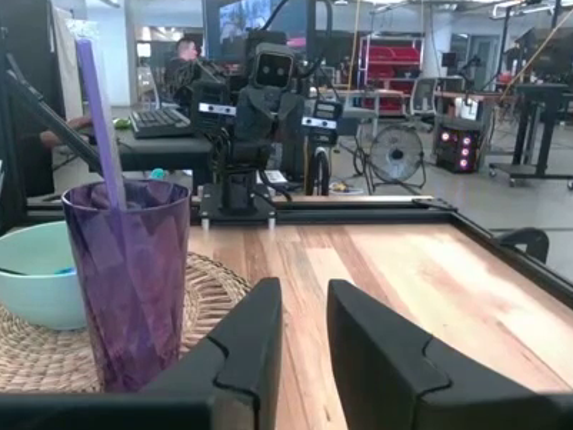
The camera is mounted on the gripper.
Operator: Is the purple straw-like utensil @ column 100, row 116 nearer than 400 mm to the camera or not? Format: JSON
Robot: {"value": true}
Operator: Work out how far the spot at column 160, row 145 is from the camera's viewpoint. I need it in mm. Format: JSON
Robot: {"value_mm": 1142}
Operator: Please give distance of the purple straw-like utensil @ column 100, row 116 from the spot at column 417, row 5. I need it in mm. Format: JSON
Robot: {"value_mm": 5902}
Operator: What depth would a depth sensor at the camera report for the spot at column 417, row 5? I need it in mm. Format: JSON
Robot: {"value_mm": 5414}
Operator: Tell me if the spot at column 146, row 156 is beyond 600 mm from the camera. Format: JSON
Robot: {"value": true}
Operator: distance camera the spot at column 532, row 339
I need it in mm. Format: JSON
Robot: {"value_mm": 466}
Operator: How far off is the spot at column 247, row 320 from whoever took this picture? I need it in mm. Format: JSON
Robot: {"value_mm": 80}
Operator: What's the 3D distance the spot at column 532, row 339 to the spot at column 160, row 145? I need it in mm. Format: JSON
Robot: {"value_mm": 925}
